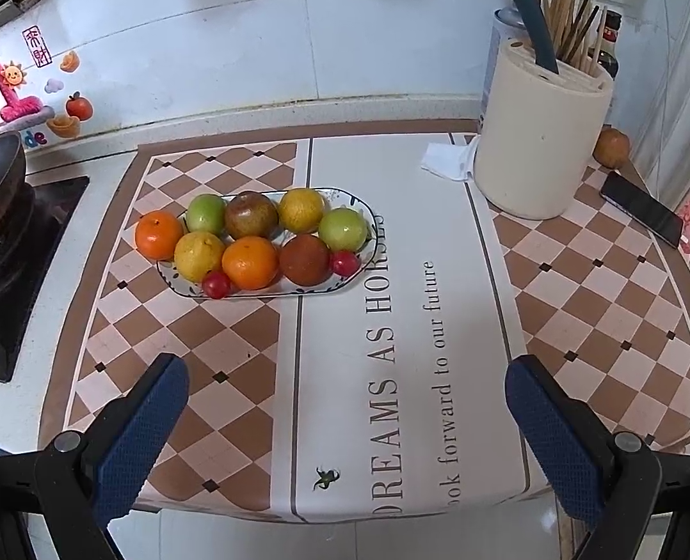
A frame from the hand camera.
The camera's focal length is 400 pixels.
Query: Is it the case that the phone at (640, 207) is closer to the camera than the cream utensil holder at (540, 144)? (yes/no)
Result: No
Query: Can you measure the cream utensil holder at (540, 144) to the phone at (640, 207) (cm)? Digits only.
Result: 25.0
Query: which one is more distant point (272, 433) or the lone orange-brown fruit at (612, 147)
Result: lone orange-brown fruit at (612, 147)
